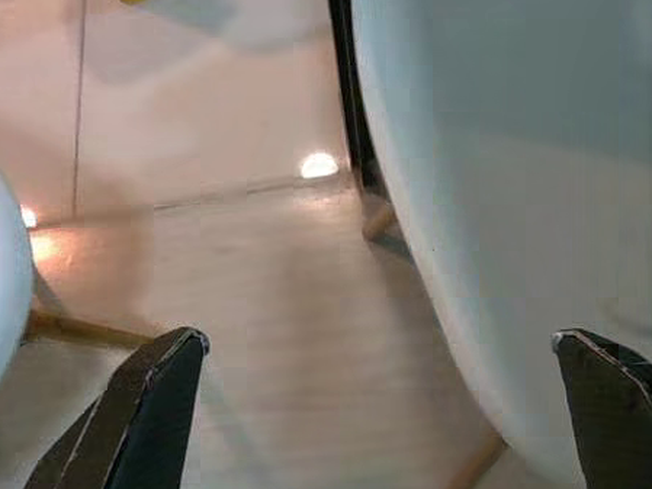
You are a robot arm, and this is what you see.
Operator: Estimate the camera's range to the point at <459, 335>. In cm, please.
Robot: About 29.7 cm.
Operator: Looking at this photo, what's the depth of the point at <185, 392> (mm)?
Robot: Estimated at 99 mm.
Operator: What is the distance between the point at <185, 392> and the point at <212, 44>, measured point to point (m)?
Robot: 0.946 m
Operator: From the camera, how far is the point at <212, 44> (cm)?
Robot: Around 96.6 cm.
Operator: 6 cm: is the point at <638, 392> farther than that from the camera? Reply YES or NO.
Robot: YES
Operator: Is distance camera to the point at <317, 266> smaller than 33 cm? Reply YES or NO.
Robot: NO
